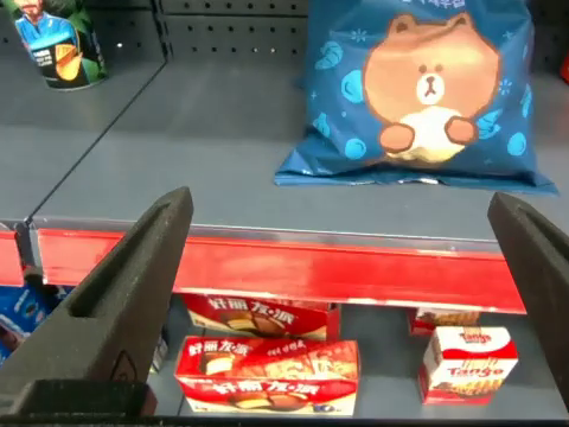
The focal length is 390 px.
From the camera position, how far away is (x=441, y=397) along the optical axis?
0.53m

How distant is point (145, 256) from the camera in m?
0.09

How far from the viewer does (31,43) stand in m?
0.40

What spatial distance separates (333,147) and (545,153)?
0.638 ft

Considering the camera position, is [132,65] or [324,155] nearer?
[324,155]

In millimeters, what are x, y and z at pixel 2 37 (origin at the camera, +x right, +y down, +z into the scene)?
(-339, -213, 492)

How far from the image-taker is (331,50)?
0.25 m

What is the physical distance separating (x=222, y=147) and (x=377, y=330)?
1.440ft

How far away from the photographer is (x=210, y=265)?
27.2cm

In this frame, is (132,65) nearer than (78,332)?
No

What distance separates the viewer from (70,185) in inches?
12.34

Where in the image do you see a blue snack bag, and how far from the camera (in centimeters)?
(414,96), 24.5 centimeters

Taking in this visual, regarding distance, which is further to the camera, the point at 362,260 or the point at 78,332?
the point at 362,260

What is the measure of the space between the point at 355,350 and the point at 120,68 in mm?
463

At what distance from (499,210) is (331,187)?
187 mm

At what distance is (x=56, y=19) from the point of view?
392mm

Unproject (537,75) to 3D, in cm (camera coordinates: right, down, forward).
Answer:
(29.8, -16.3, 43.0)

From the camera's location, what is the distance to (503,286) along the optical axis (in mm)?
244
